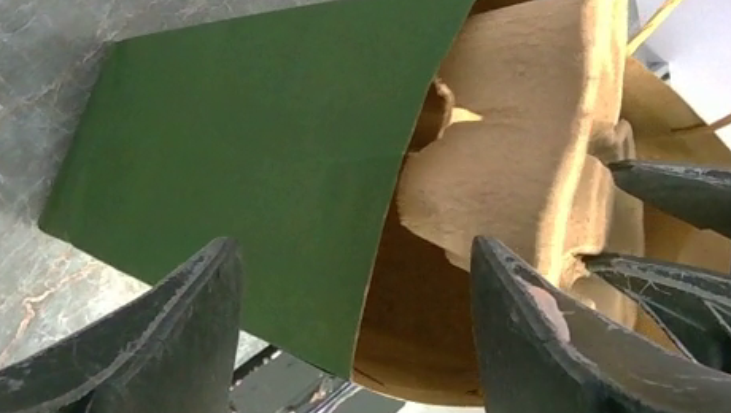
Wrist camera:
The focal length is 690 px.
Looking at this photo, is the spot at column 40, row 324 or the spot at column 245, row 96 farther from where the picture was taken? the spot at column 40, row 324
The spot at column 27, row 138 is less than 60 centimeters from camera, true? yes
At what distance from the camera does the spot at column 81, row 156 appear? approx. 35.7 centimeters
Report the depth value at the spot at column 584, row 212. approx. 22.6 centimeters
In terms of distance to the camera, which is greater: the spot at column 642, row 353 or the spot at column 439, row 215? the spot at column 439, row 215
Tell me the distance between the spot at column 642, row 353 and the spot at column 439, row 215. approx. 11.2 centimeters
